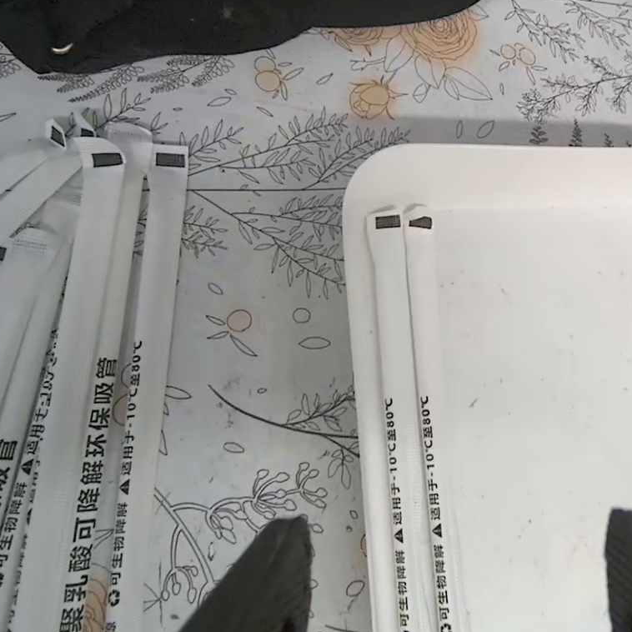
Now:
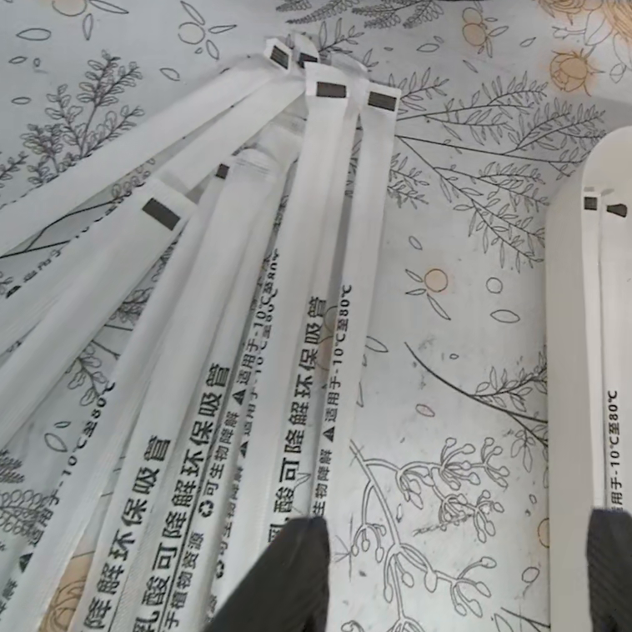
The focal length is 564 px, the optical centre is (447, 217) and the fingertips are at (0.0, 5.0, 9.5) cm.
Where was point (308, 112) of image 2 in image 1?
[85, 184]
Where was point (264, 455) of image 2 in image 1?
[53, 519]
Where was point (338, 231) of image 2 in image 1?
[127, 291]
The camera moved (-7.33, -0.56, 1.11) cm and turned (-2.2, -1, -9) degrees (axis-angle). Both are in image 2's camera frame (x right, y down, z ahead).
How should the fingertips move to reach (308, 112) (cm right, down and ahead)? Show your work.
Match in image 1: (85, 184)
Lens distortion: small
With the camera's turn undone = (85, 184) rotated by (2.2, 1, 9) degrees = (108, 108)
Parallax in x = 108 - 308 = -200 px
Pixels from centre = 108 - 447 = -339 px
Depth = (focal length * move right - pixels from centre * move ahead) / parallax = (564 * (-7.33) - (-339) * 1.11) / (-200) = (-4134.12 - (-376.29)) / (-200) = -3757.83 / (-200) = 18.8 cm
Right of the camera: about -4.6 cm
Down from the camera: about -3.3 cm
From the fingertips = (right, down, depth) - fingertips = (-4.6, -3.3, 18.8) - (0.0, 5.0, 9.5) = (-4.6, -8.3, 9.3) cm
If I closed now, would that point be between the fingertips? no
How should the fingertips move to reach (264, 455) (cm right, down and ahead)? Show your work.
Match in image 1: (53, 519)
Lens distortion: small
With the camera's turn undone = (53, 519) rotated by (2.2, 1, 9) degrees = (35, 426)
Parallax in x = 35 - 264 = -229 px
Pixels from centre = 35 - 447 = -412 px
Depth = (focal length * move right - pixels from centre * move ahead) / parallax = (564 * (-7.33) - (-412) * 1.11) / (-229) = (-4134.12 - (-457.32)) / (-229) = -3676.8 / (-229) = 16.1 cm
Right of the camera: about -5.2 cm
Down from the camera: about 6.3 cm
From the fingertips = (right, down, depth) - fingertips = (-5.2, 6.3, 16.1) - (0.0, 5.0, 9.5) = (-5.2, 1.3, 6.6) cm
If I closed now, would that point be between the fingertips? no
